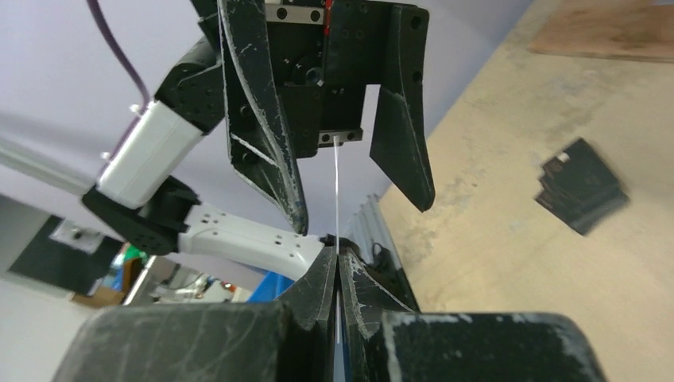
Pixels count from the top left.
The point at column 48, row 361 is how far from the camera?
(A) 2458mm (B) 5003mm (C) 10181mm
A

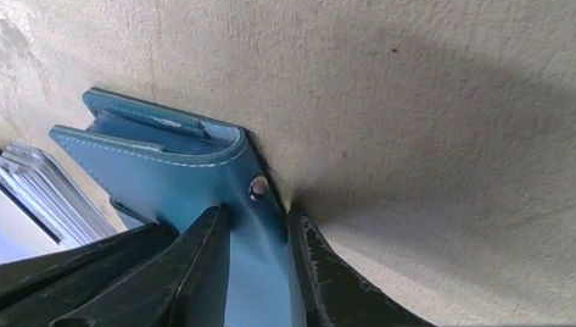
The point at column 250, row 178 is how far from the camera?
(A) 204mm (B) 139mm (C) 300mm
B

